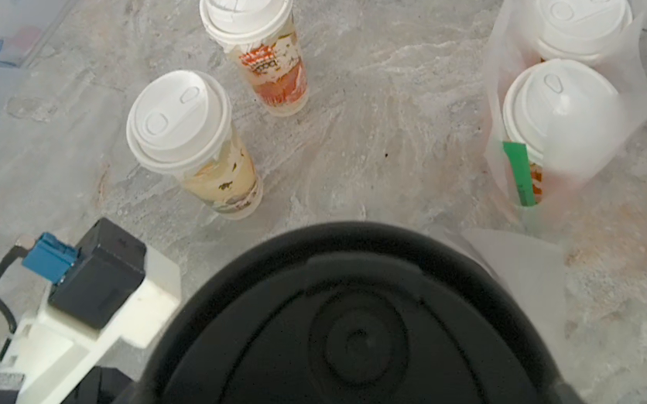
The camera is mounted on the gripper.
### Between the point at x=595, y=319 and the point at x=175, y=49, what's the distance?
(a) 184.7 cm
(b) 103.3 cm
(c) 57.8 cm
c

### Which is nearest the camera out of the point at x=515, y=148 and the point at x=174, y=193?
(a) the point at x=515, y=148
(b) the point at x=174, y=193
a

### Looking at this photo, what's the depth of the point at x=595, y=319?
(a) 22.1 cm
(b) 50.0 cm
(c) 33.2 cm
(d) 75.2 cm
b

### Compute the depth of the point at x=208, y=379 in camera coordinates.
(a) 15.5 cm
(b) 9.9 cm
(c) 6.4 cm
b

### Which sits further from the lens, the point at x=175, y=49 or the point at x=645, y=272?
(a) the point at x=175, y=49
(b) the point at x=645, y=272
a

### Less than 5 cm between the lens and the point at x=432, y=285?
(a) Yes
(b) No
b

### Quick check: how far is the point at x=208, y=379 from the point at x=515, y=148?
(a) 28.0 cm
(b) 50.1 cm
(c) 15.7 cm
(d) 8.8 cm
a

